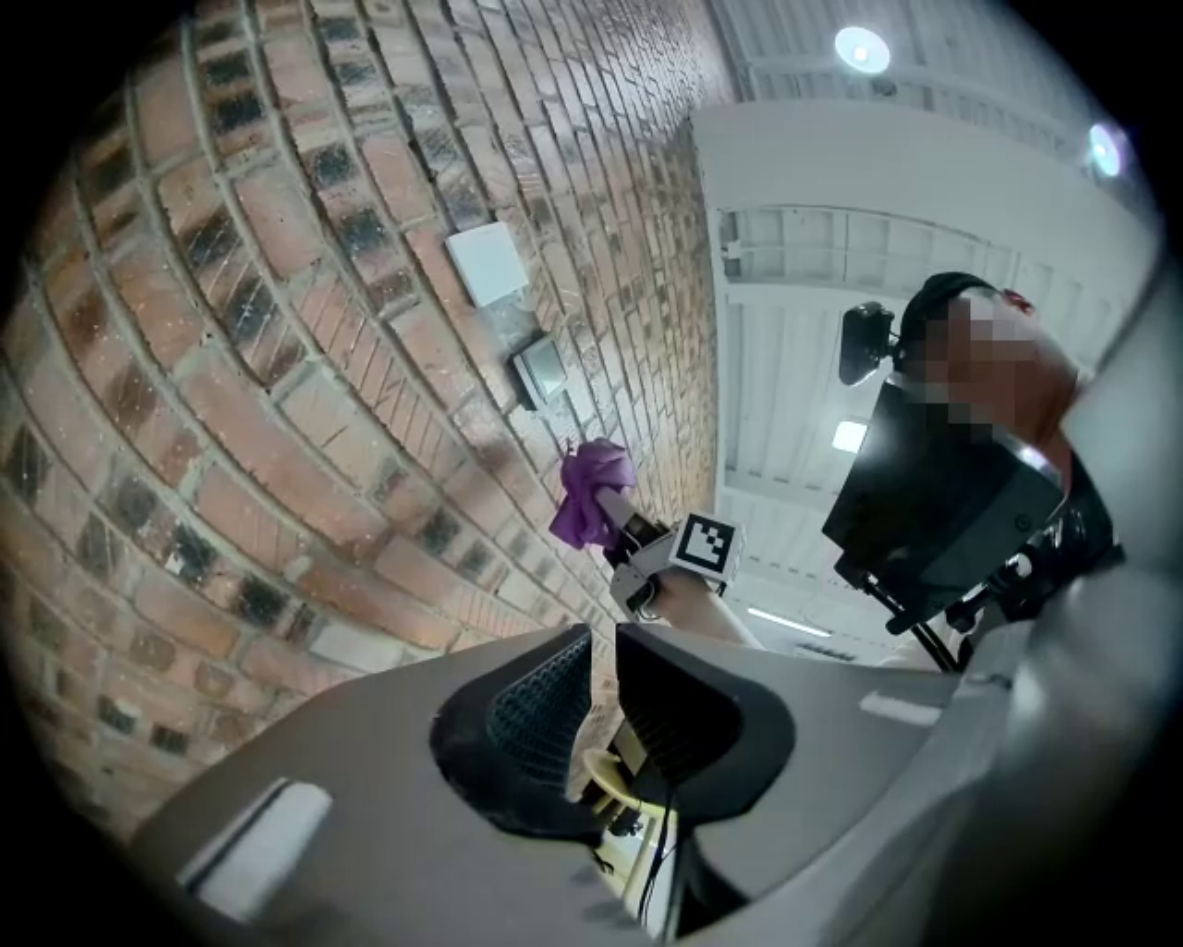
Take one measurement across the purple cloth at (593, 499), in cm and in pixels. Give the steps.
Actual size ≈ 14.2 cm
Edges: (586, 542), (604, 438)
Size in pixels = √((604 - 586)² + (542 - 438)²) = 106 px
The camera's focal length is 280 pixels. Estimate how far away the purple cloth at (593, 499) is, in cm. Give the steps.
Depth = focal length · actual size / size in pixels = 280 · 14.2 / 106 = 37.5 cm
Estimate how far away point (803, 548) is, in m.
2.254
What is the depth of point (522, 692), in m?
0.064
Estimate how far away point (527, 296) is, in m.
0.343
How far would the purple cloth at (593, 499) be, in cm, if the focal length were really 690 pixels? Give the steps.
Depth = focal length · actual size / size in pixels = 690 · 14.2 / 106 = 92.4 cm
